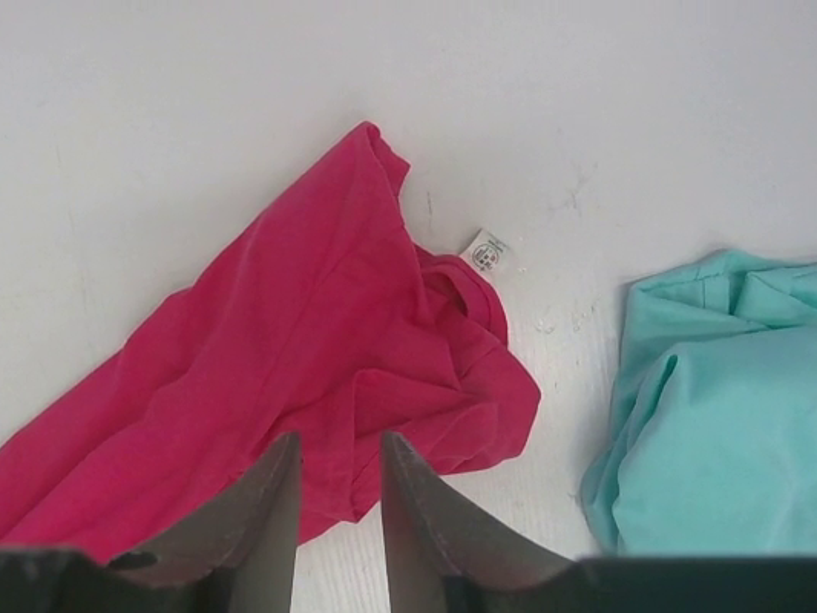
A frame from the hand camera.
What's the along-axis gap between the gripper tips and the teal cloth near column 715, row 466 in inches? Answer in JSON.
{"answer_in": 3.4}
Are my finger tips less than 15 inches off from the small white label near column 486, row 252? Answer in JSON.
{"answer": true}
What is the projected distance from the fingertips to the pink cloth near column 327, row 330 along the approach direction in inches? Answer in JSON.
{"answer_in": 6.5}
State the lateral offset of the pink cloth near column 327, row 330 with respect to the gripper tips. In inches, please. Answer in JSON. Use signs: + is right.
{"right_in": -0.3}
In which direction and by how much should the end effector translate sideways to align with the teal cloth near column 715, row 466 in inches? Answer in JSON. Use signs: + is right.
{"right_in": 8.0}
